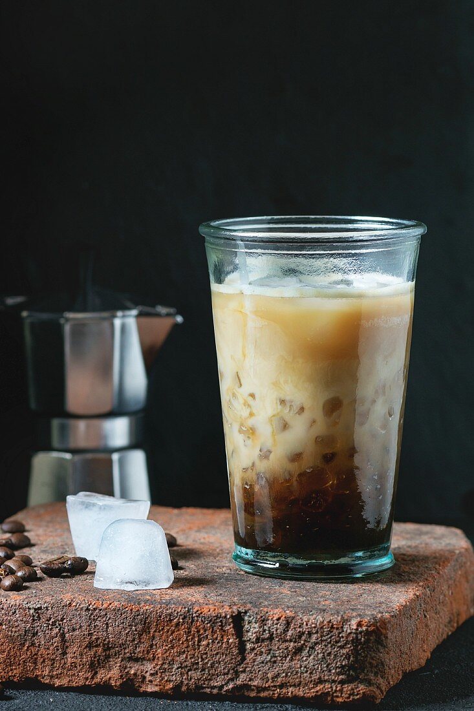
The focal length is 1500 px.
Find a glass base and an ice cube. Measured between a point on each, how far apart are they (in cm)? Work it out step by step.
Glass base: pixel (312, 564), depth ≈ 60.6 cm
Ice cube: pixel (97, 518), depth ≈ 64.2 cm
Difference across the image ≈ 9.1 cm
Depth difference = 64.2 - 60.6 = 3.6 cm
Straight-line distance = √(difference across the image² + depth difference²) = √(9.1² + 3.6²) = 9.8 cm
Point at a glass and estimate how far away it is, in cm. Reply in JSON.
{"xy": [313, 386], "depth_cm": 59.1}
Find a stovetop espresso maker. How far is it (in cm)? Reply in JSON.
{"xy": [92, 392], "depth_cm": 79.1}
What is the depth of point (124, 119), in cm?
89.2
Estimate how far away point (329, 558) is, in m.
0.606
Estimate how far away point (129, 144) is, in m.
0.894
